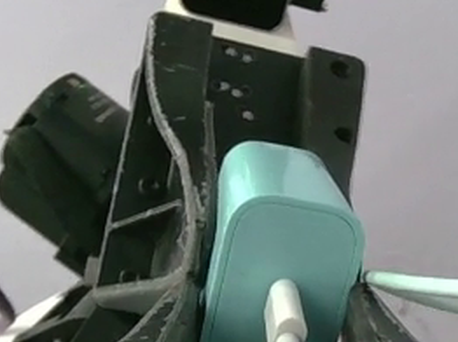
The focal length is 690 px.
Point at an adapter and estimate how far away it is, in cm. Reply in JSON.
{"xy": [287, 225], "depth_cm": 13.0}
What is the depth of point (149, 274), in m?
0.211
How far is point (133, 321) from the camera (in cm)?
31.8
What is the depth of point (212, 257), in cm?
14.5
